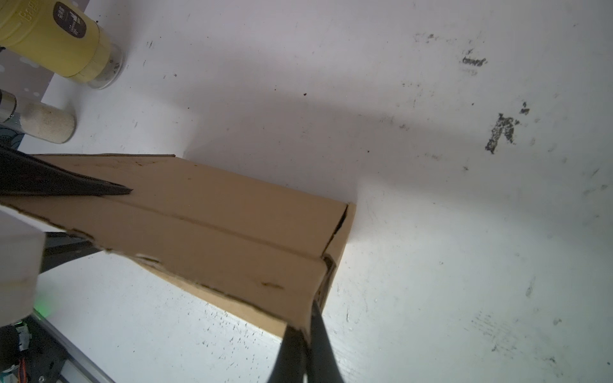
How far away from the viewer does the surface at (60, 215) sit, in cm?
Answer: 11.8 cm
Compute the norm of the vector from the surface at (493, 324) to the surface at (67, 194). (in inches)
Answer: 15.0 in
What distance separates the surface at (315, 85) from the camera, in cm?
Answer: 31.8 cm
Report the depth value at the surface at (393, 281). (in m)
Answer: 0.252 m
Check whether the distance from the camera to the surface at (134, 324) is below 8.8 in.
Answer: No
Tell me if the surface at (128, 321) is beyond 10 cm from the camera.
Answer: Yes
